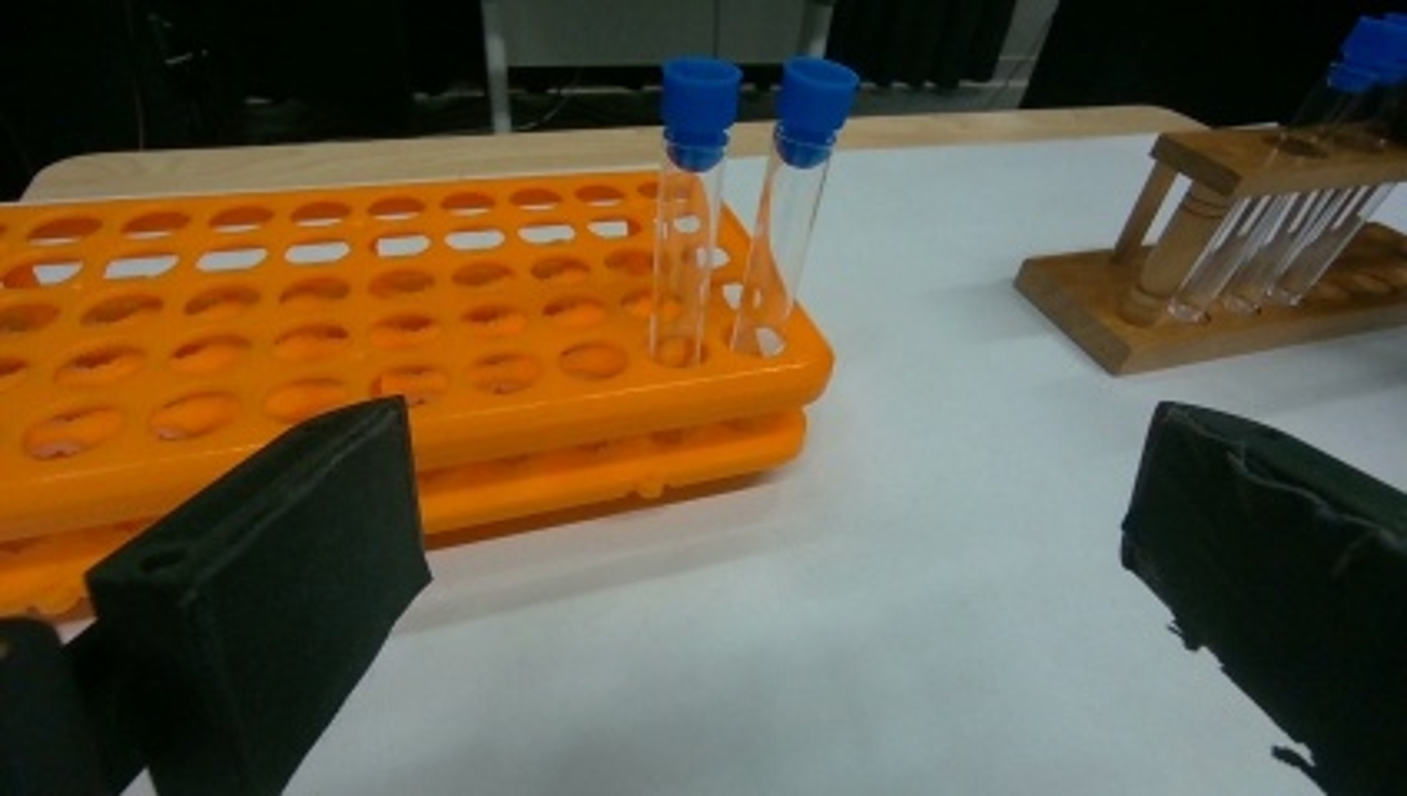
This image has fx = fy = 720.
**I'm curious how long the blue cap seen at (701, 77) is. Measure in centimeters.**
2.3

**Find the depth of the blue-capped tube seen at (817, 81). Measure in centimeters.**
15.1

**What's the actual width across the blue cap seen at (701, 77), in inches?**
0.6

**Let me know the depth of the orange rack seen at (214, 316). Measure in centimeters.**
19.2

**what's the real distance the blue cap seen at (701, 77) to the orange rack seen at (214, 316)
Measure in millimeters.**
145

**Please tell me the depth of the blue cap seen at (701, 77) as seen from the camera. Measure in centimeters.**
14.9

